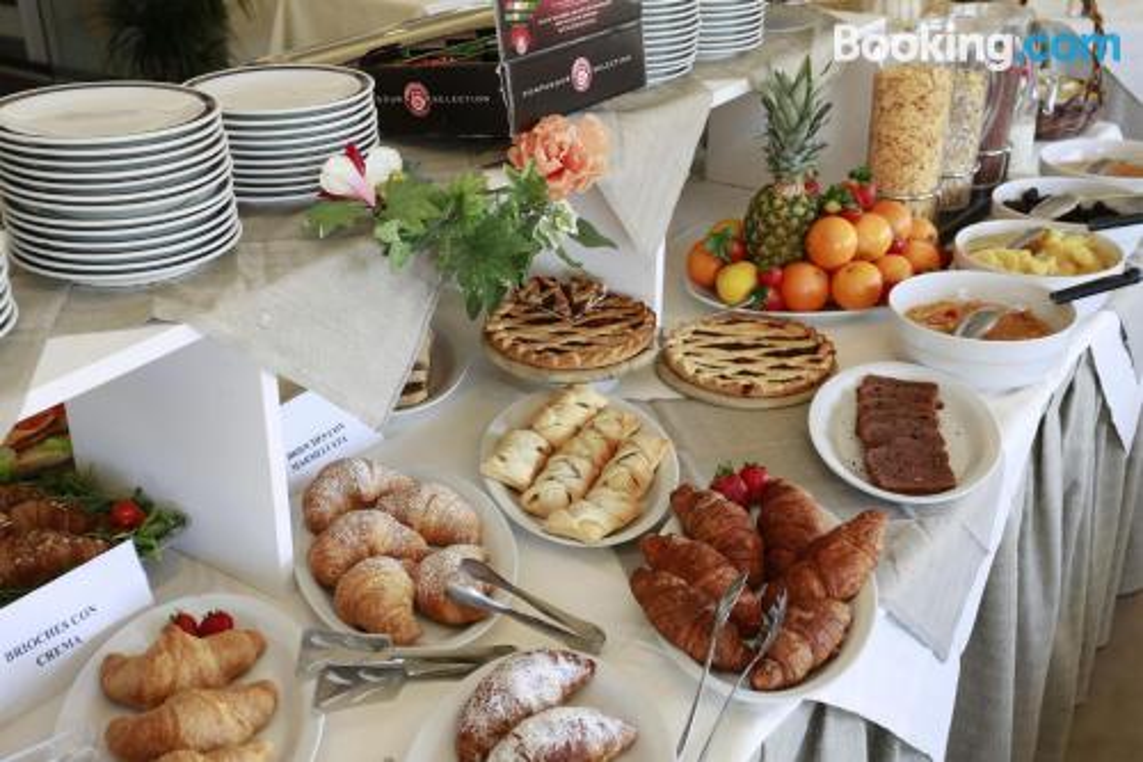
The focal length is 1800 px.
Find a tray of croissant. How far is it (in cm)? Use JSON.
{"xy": [769, 568], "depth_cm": 204.5}
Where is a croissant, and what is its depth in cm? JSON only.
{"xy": [179, 667], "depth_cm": 185.2}
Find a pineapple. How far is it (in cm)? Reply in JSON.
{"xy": [787, 170], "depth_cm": 273.8}
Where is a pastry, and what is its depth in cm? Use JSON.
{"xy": [570, 326], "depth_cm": 246.6}
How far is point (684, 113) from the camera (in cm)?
248.1
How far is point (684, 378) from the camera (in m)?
2.475
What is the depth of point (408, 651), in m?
1.922
